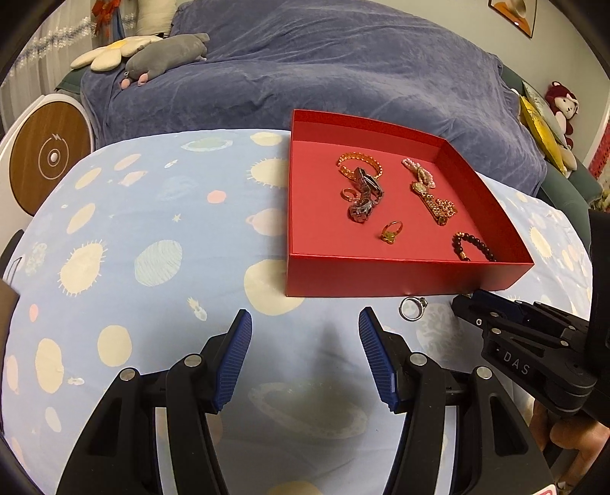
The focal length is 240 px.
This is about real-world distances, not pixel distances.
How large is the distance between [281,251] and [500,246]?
24.0cm

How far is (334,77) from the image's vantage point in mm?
630

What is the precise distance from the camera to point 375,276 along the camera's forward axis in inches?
5.88

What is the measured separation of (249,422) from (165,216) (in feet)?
0.63

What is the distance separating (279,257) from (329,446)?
14.2 centimetres

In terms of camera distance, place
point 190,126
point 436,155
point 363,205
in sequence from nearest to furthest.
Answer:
point 363,205 < point 436,155 < point 190,126

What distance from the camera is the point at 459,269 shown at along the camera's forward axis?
0.490ft

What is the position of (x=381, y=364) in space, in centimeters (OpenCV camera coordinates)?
(2.9, 4.1, 8.0)

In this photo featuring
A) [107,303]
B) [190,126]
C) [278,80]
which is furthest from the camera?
[190,126]

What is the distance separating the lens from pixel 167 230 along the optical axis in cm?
18.9

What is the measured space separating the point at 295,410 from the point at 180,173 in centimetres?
26.8

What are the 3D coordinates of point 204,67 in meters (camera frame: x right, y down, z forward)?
(-0.401, -0.745, 0.643)

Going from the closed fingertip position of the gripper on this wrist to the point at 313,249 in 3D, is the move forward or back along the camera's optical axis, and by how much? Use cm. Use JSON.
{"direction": "forward", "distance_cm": 6.3}

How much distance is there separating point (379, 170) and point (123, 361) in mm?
324

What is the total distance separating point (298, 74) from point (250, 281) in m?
0.79

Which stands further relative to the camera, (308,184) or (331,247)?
(308,184)

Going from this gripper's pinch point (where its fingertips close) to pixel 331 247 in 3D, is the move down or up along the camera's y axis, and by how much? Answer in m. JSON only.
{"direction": "up", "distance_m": 0.042}

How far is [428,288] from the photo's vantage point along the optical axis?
168mm

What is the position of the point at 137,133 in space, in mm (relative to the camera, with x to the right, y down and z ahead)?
(-662, -483, 654)

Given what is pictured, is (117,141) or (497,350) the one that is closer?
(497,350)

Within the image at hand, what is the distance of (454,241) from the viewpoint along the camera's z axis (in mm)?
219

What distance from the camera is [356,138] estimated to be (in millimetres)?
302

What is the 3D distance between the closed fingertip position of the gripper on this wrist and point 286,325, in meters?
0.03

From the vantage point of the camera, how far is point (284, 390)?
0.13 metres

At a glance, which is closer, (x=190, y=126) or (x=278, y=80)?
(x=278, y=80)

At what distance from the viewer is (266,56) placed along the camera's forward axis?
77.7 centimetres

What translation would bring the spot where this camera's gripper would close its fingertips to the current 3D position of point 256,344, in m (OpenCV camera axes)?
(-0.032, 0.022, 0.013)
